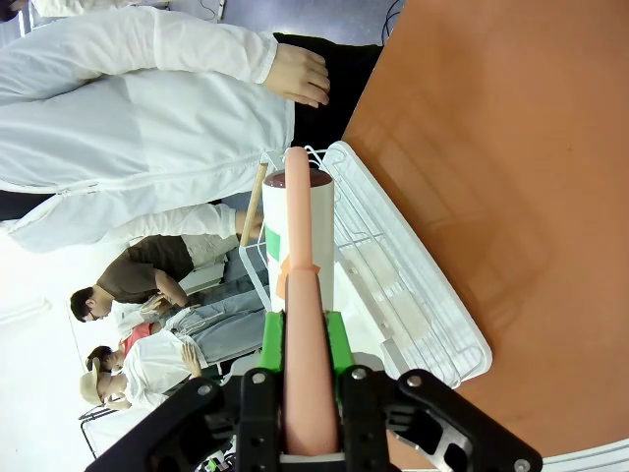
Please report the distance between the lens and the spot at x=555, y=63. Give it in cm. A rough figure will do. Approximately 26 cm
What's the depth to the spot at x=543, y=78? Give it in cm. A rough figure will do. Approximately 28 cm
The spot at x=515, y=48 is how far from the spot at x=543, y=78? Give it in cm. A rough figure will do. Approximately 5 cm
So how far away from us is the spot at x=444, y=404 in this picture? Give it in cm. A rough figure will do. Approximately 10 cm
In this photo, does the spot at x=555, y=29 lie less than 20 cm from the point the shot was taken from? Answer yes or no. No
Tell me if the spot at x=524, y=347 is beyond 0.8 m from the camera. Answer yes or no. No
